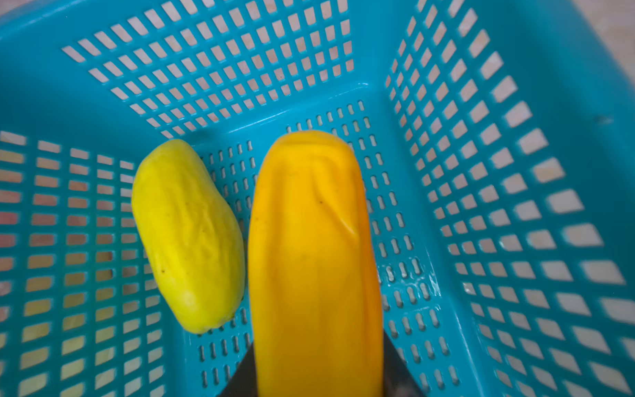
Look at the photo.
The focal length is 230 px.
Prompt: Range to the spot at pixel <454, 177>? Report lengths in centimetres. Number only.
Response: 13.1

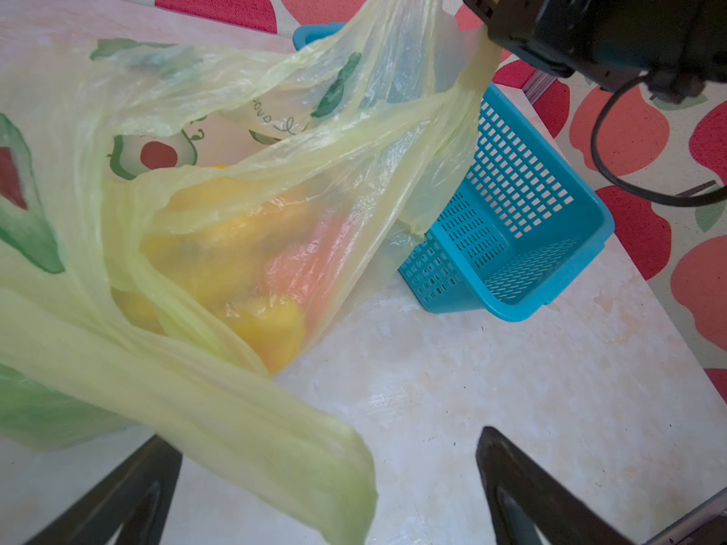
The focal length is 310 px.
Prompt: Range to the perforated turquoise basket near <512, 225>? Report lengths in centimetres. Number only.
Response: 45.7

